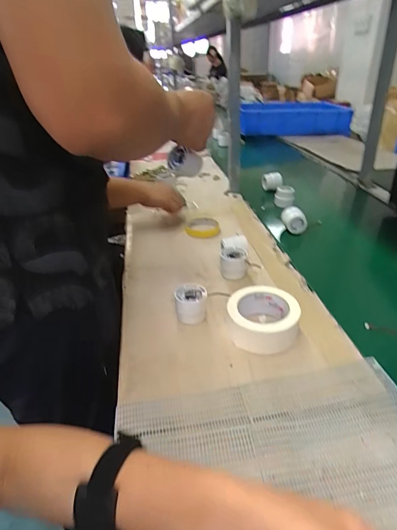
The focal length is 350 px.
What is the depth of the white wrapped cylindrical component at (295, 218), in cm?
85.9
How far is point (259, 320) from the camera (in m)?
0.530
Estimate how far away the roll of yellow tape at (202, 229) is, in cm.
88.6
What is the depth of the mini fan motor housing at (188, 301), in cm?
58.6
